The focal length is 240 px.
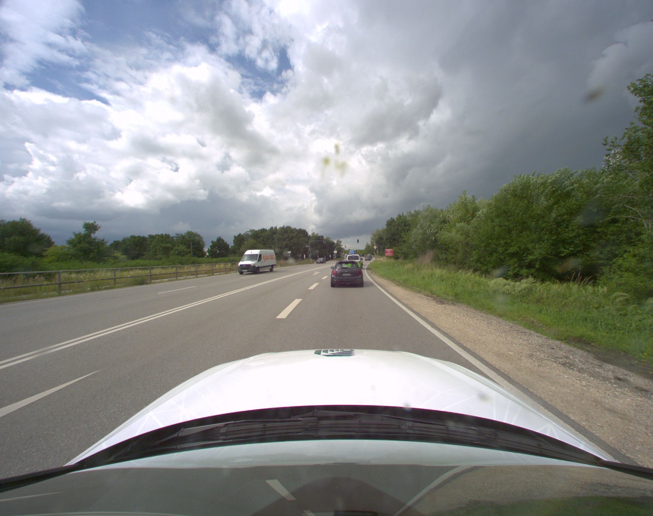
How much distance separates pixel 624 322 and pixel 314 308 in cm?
700

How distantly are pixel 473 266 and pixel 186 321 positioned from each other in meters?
16.2

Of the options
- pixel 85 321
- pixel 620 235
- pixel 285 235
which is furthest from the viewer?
pixel 285 235

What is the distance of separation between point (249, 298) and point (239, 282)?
771cm

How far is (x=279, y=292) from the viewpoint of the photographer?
11.4 m

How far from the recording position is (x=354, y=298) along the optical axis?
9.14 m

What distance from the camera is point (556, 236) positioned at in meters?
12.0

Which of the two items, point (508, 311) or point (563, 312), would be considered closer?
point (563, 312)

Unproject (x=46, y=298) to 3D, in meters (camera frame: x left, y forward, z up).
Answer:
(12.24, 10.52, -1.80)

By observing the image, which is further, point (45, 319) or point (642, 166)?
point (642, 166)

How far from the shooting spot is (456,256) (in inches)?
755

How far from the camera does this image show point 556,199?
495 inches

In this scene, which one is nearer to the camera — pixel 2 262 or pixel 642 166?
pixel 642 166

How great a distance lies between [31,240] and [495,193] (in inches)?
2738

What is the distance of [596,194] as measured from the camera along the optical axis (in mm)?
12794

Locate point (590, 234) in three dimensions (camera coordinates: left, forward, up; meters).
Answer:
(-12.77, 12.01, 1.04)

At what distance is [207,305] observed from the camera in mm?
8347

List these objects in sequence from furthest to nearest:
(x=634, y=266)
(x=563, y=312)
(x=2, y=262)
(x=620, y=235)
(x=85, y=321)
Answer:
(x=2, y=262) → (x=620, y=235) → (x=634, y=266) → (x=85, y=321) → (x=563, y=312)

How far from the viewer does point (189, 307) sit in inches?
319

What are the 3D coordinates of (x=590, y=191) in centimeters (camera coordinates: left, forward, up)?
(-1368, 1289, 341)

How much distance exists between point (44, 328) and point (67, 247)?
45.9 m

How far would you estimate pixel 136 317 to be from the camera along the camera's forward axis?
660 centimetres

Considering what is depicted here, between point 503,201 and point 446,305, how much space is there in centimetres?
1037
